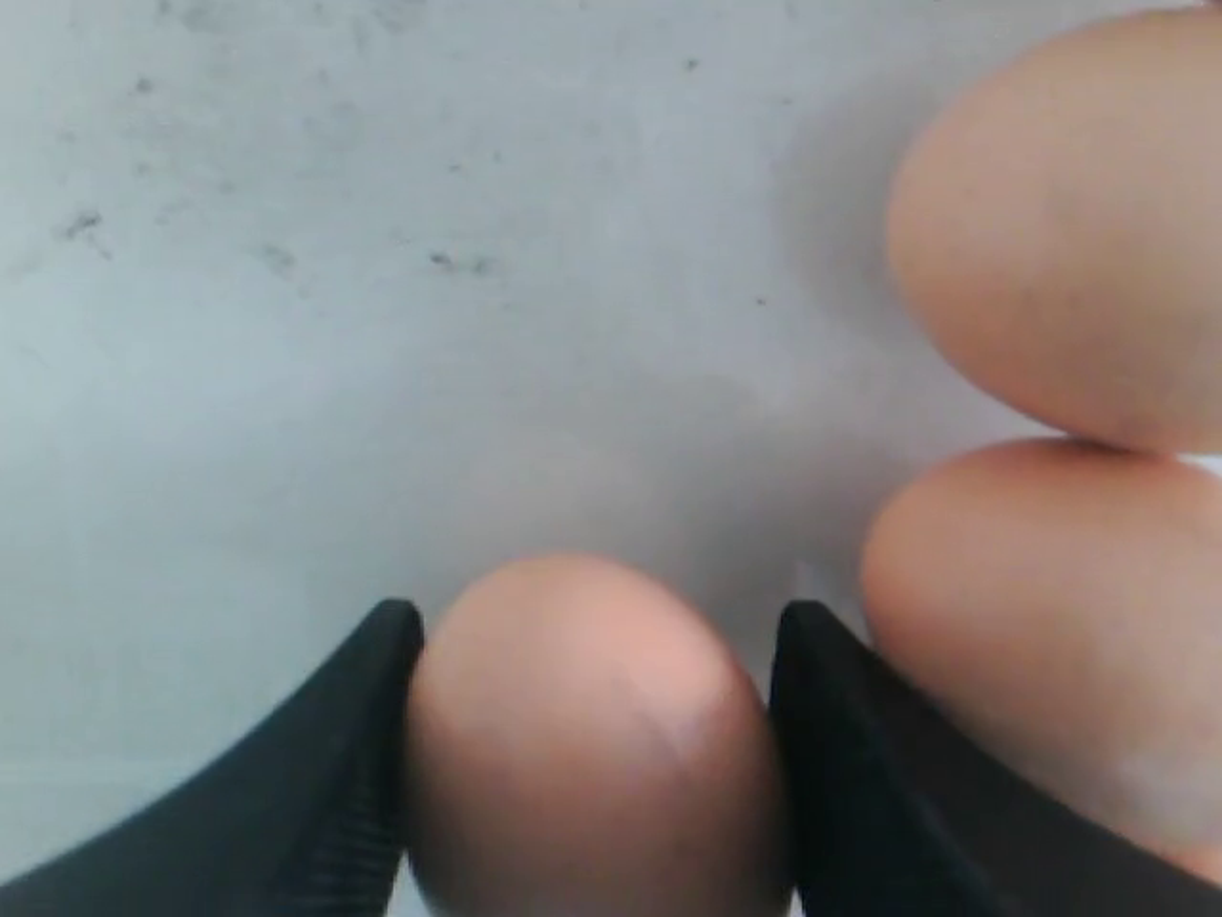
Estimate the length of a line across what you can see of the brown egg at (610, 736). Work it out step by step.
Physical size ≈ 3.8 cm
Opposite edges: (407, 736), (772, 736)
Apparent size = 772 - 407 = 365 px
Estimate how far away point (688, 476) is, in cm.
12.4
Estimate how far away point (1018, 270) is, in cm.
8.3
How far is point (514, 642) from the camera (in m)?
0.09
